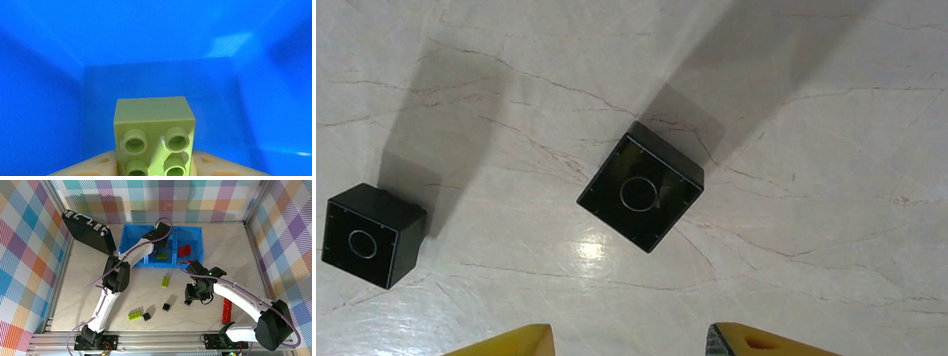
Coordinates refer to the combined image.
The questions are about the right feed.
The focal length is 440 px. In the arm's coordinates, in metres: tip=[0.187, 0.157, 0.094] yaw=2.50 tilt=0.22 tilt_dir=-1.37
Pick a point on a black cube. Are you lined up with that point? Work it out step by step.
Black cube: at (640, 186)
Where the gripper would land: (659, 227)
Offset right in the picture ≈ -0.007 m
Offset up in the picture ≈ 0.014 m
Picture right, in the arm's axes = (cos(yaw), sin(yaw)) = (cos(2.50), sin(2.50)) = (-0.801, 0.598)
Picture up, in the arm's axes = (-sin(yaw), cos(yaw)) = (-0.598, -0.801)
Move = offset right * picture right + offset up * picture up = -0.007 * (-0.801, 0.598) + 0.014 * (-0.598, -0.801) = (-0.003, -0.015) m
Goal = tip + move = (0.187, 0.157) + (-0.003, -0.015) = (0.184, 0.142) m
Distance to move = sqrt((-0.003)^2 + (-0.015)^2) = 0.015 m
Lined up (within 0.02 m)? 0.015 < 0.02, so yes
